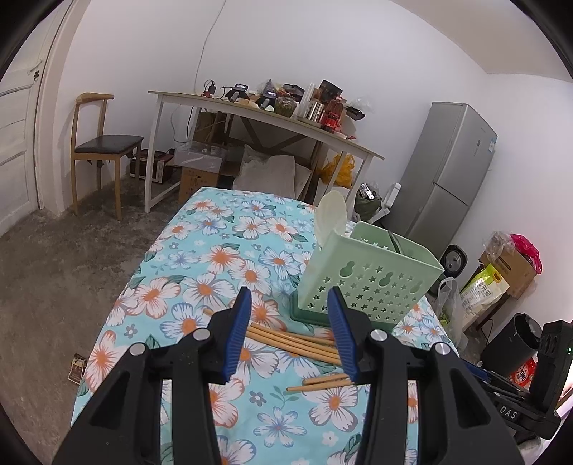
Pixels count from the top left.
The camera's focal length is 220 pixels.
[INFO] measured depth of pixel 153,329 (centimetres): 19
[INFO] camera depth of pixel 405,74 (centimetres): 158
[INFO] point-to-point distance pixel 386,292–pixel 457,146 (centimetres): 199
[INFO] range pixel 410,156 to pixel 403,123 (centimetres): 38
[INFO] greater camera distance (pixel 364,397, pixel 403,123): pixel 403,123
